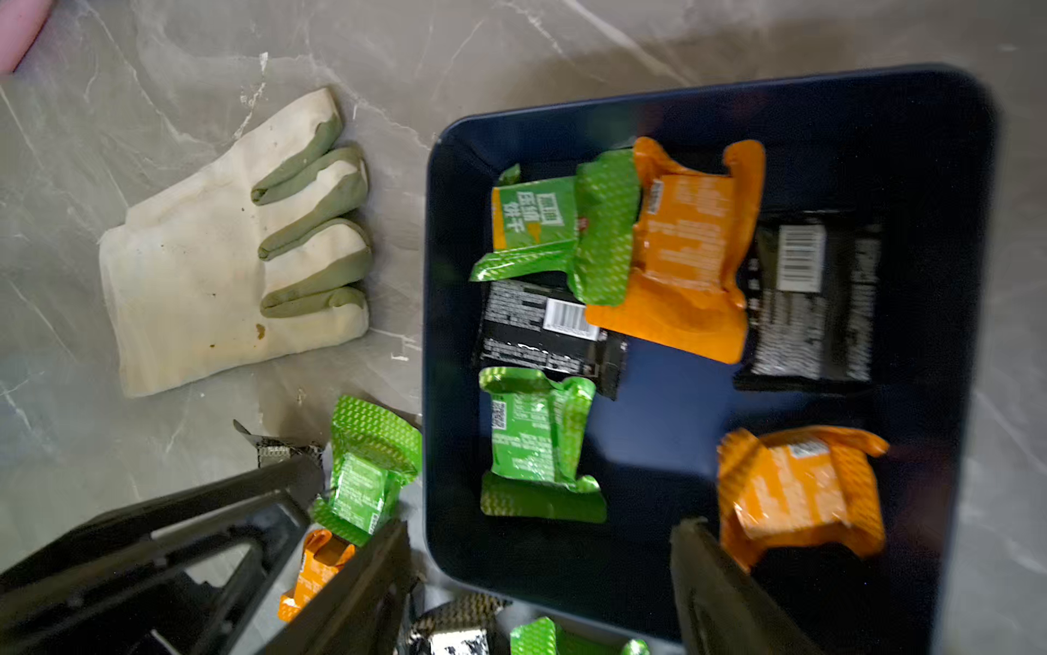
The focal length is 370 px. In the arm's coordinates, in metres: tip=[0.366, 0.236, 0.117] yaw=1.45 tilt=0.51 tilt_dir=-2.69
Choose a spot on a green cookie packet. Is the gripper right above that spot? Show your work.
Green cookie packet: pixel (540, 410)
Going straight down, the gripper lands at: (586, 429)
Offset right in the image ≈ -0.021 m
Offset up in the image ≈ 0.010 m
Image right, in the arm's axes = (cos(yaw), sin(yaw)) = (cos(1.45), sin(1.45)) = (0.121, 0.993)
Image up, in the arm's axes = (-sin(yaw), cos(yaw)) = (-0.993, 0.121)
Move = offset right × image right + offset up × image up = -0.021 × (0.121, 0.993) + 0.010 × (-0.993, 0.121) = (-0.012, -0.020) m
Target = tip + move = (0.366, 0.236) + (-0.012, -0.020) = (0.354, 0.216) m
Distance to move = √((-0.012)² + (-0.020)²) = 0.023 m
Lined up (within 0.02 m)? 0.023 ≥ 0.02, so no
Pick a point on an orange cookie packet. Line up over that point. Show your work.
Orange cookie packet: pixel (798, 481)
Going straight down, the gripper lands at: (586, 429)
Offset right in the image ≈ 0.089 m
Offset up in the image ≈ -0.009 m
Image right, in the arm's axes = (cos(yaw), sin(yaw)) = (cos(1.45), sin(1.45)) = (0.121, 0.993)
Image up, in the arm's axes = (-sin(yaw), cos(yaw)) = (-0.993, 0.121)
Move = offset right × image right + offset up × image up = 0.089 × (0.121, 0.993) + (-0.009) × (-0.993, 0.121) = (0.020, 0.087) m
Target = tip + move = (0.366, 0.236) + (0.020, 0.087) = (0.386, 0.323) m
Distance to move = √(0.020² + 0.087²) = 0.089 m
Lined up before the move (within 0.02 m)? 0.089 ≥ 0.02, so no
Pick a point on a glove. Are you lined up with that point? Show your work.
Glove: pixel (230, 260)
Going straight down, the gripper lands at: (586, 429)
Offset right in the image ≈ -0.246 m
Offset up in the image ≈ 0.087 m
Image right, in the arm's axes = (cos(yaw), sin(yaw)) = (cos(1.45), sin(1.45)) = (0.121, 0.993)
Image up, in the arm's axes = (-sin(yaw), cos(yaw)) = (-0.993, 0.121)
Move = offset right × image right + offset up × image up = -0.246 × (0.121, 0.993) + 0.087 × (-0.993, 0.121) = (-0.116, -0.234) m
Target = tip + move = (0.366, 0.236) + (-0.116, -0.234) = (0.250, 0.002) m
Distance to move = √((-0.116)² + (-0.234)²) = 0.261 m
Lined up (within 0.02 m)? 0.261 ≥ 0.02, so no
